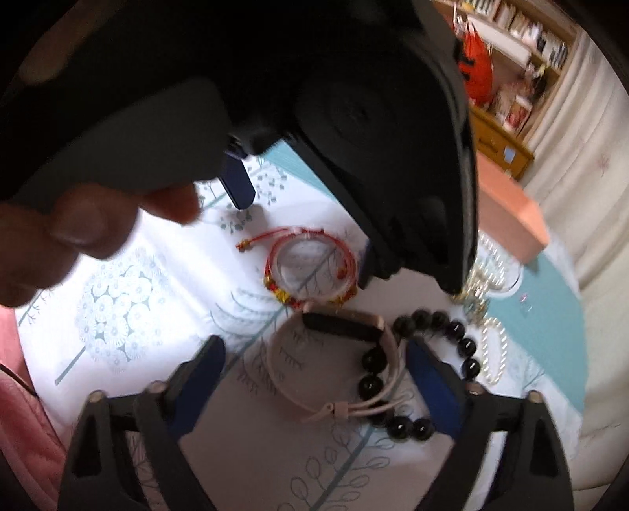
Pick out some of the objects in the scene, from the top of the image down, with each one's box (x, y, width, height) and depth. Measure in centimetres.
red string bracelet: [236, 227, 121, 82], 16.8 cm
black bead bracelet: [392, 309, 89, 72], 15.1 cm
black bead bracelet: [358, 316, 77, 126], 11.1 cm

